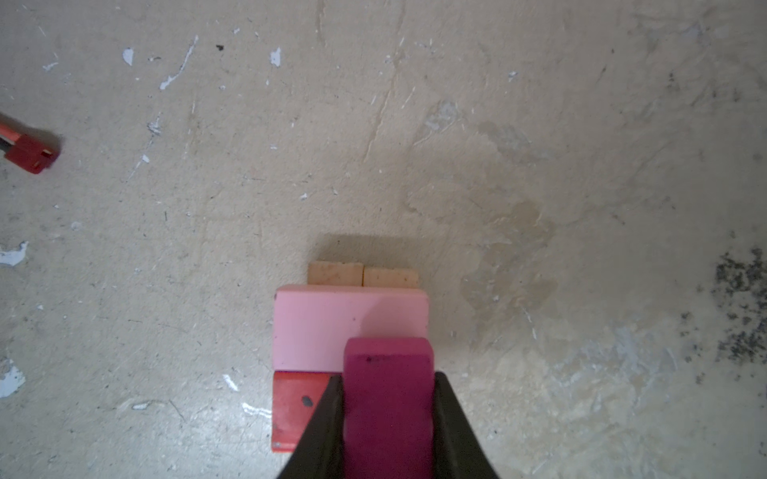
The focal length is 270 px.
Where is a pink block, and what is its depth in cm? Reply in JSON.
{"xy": [320, 315], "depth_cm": 10.4}
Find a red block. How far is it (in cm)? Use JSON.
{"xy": [297, 388], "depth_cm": 10.3}
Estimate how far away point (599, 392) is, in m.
0.138
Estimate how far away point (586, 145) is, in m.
0.140
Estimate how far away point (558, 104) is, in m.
0.139
